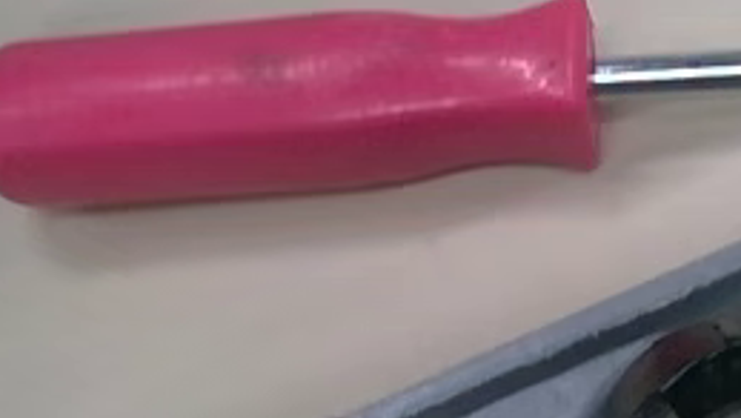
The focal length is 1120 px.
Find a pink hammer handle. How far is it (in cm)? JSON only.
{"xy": [333, 101], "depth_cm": 14.7}
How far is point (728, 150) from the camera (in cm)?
15.1
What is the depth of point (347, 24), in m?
0.150
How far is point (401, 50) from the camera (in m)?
0.147
